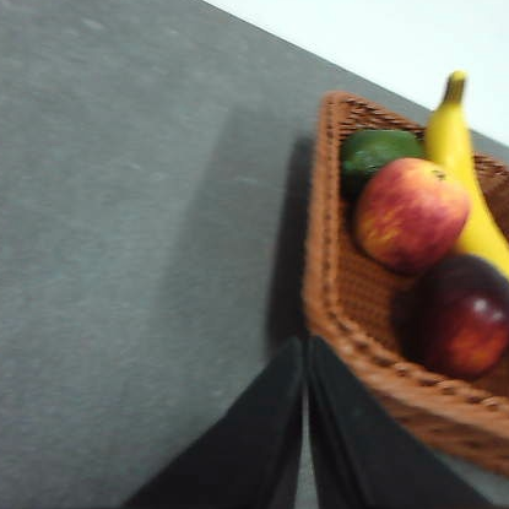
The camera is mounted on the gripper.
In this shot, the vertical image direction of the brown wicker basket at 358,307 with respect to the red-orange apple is down.
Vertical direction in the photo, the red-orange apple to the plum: down.
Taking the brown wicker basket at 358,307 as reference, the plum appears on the right side in the photo.
